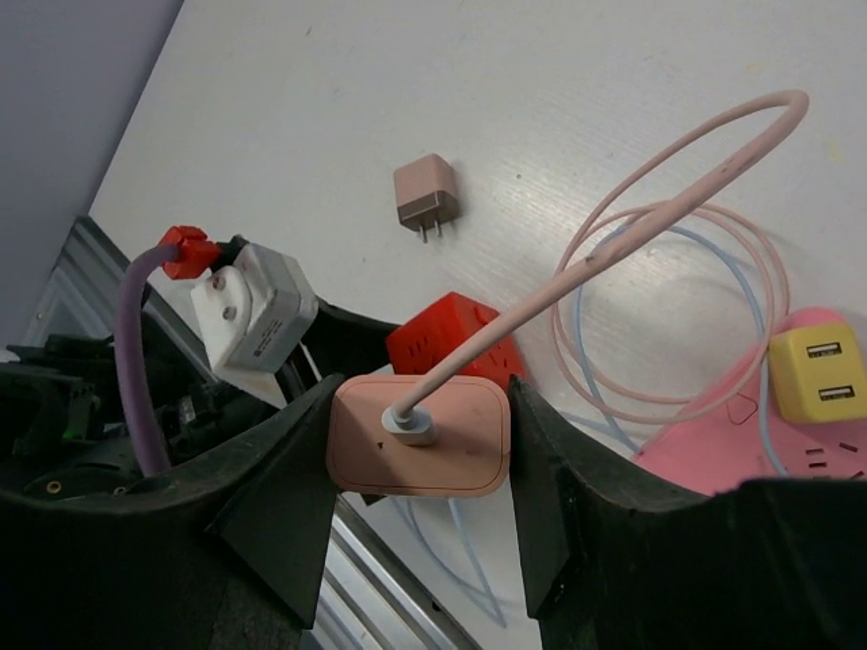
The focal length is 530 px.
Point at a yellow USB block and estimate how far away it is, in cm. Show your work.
Location: (817, 366)
Edge pixels: (812, 326), (824, 421)
Size in the image = √((824 - 812)² + (421 - 326)²) = 96 px
Real size ≈ 3.9 cm
Distance from the camera = focal length · real size / size in the image = 530 · 3.9 / 96 = 21.5 cm
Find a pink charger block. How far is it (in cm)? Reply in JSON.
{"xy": [709, 454], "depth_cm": 26.4}
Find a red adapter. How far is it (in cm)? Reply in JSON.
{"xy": [420, 344], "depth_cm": 32.6}
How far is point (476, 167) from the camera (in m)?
0.397
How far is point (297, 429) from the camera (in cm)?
10.2
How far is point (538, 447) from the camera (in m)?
0.094
